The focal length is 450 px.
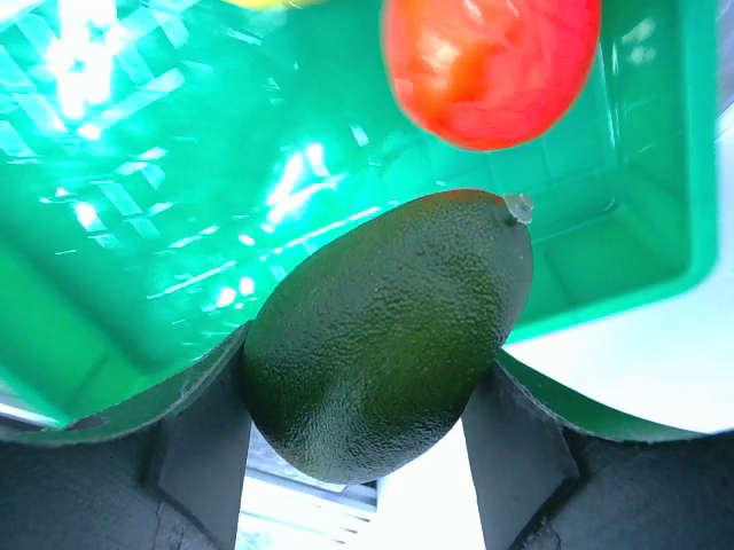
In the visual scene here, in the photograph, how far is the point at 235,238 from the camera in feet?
0.89

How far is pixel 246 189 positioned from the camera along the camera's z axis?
253 mm

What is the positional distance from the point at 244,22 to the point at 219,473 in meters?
0.19

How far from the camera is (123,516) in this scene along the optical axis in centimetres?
6.3

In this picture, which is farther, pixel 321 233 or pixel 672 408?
pixel 672 408

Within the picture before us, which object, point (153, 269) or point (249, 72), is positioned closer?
point (249, 72)

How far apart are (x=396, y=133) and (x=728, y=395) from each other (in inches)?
13.63

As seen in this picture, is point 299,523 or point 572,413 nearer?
point 572,413

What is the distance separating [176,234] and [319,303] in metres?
0.20

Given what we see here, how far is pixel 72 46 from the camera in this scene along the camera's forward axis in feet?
0.69

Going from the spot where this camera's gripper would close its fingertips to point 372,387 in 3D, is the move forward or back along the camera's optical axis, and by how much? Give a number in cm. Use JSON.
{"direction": "back", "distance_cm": 4.8}

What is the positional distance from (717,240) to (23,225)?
373mm

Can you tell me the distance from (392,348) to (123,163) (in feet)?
0.71

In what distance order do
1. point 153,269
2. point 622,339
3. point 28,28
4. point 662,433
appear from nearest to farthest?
1. point 662,433
2. point 28,28
3. point 153,269
4. point 622,339

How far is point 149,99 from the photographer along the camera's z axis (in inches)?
8.83

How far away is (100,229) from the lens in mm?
268

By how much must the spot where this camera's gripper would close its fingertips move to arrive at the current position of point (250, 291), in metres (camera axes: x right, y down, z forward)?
(-0.073, -0.011, 0.146)

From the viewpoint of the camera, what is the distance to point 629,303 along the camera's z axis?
8.87 inches

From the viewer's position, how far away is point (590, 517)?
0.209ft

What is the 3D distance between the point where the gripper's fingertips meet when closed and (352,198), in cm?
12.6

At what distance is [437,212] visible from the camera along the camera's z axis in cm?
10.3

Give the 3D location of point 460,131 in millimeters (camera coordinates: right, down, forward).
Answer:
(38, -57, 176)

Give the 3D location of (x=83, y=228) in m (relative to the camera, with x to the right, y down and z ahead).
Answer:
(-0.169, -0.029, 0.267)

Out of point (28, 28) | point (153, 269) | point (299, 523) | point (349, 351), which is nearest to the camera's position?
point (349, 351)

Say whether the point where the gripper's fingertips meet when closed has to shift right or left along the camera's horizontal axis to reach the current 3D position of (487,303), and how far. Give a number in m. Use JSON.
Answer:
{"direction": "right", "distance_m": 0.029}

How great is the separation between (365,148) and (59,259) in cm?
20.6

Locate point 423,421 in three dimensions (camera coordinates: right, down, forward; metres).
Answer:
(0.014, 0.034, 0.106)
